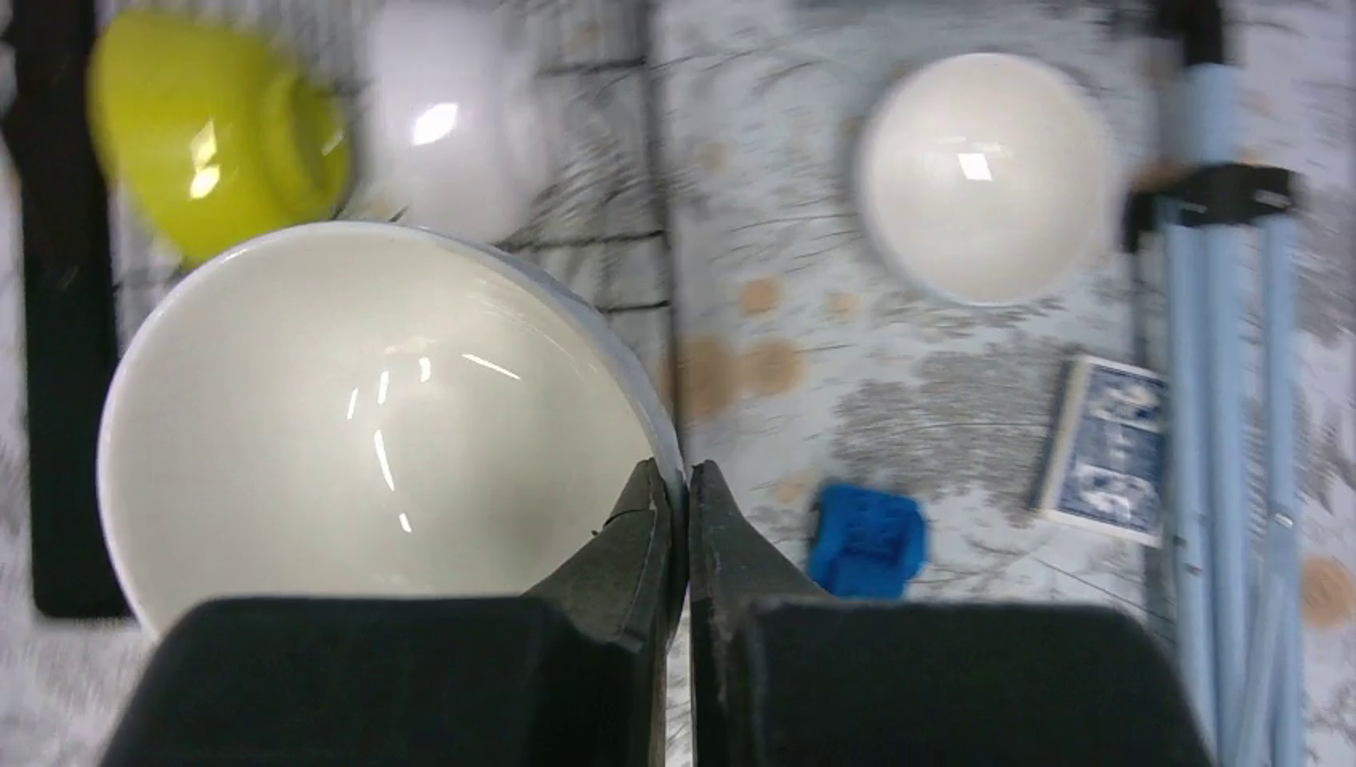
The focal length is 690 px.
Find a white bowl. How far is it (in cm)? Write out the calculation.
Position in the image: (985, 158)
Edges: (856, 179), (1112, 179)
Apparent span = 1112 - 856 = 256 px
Actual span ≈ 11.8 cm
Depth = focal length × actual span / apparent span = 690 × 11.8 / 256 = 31.8 cm
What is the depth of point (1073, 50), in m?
0.383
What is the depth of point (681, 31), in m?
0.378
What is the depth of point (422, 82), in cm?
25.9
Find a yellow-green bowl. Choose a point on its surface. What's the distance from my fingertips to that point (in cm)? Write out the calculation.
Where the fingertips would meet: pixel (680, 476), depth ≈ 14.9 cm
Yellow-green bowl: pixel (213, 123), depth ≈ 26.2 cm
Ahead = object depth - fingertip depth = 26.2 - 14.9 = 11.3 cm
Right of the fingertips ≈ -18.0 cm
Down from the fingertips ≈ -12.1 cm
Straight-line distance = √(ahead² + right² + down²) = √(11.3² + (-18.0)² + (-12.1)²) = 24.5 cm
